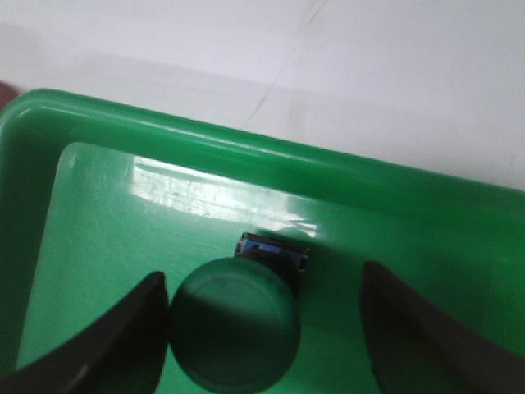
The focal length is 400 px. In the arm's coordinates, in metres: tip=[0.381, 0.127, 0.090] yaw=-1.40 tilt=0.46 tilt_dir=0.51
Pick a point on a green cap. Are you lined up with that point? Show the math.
Green cap: at (235, 324)
Spot straight below the gripper: (270, 298)
Gap right in the picture ~ -0.008 m
Gap up in the picture ~ -0.006 m
Picture right, in the arm's axes = (cos(yaw), sin(yaw)) = (cos(-1.40), sin(-1.40)) = (0.170, -0.985)
Picture up, in the arm's axes = (-sin(yaw), cos(yaw)) = (0.985, 0.170)
Move = gap right * picture right + gap up * picture up = -0.008 * (0.170, -0.985) + (-0.006) * (0.985, 0.170) = (-0.007, 0.007) m
Target = tip + move = (0.381, 0.127) + (-0.007, 0.007) = (0.374, 0.134) m
Length of the move = sqrt((-0.007)**2 + 0.007**2) = 0.010 m
Lined up (within 0.02 m)? 0.010 < 0.02, so yes
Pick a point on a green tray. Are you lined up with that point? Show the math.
Green tray: at (117, 192)
Spot straight below the gripper: (270, 298)
Gap right in the picture ~ -0.088 m
Gap up in the picture ~ 0.037 m
Picture right, in the arm's axes = (cos(yaw), sin(yaw)) = (cos(-1.40), sin(-1.40)) = (0.170, -0.985)
Picture up, in the arm's axes = (-sin(yaw), cos(yaw)) = (0.985, 0.170)
Move = gap right * picture right + gap up * picture up = -0.088 * (0.170, -0.985) + 0.037 * (0.985, 0.170) = (0.021, 0.093) m
Target = tip + move = (0.381, 0.127) + (0.021, 0.093) = (0.402, 0.220) m
Length of the move = sqrt(0.021**2 + 0.093**2) = 0.095 m
Lined up (within 0.02 m)? 0.095 >= 0.02, so no
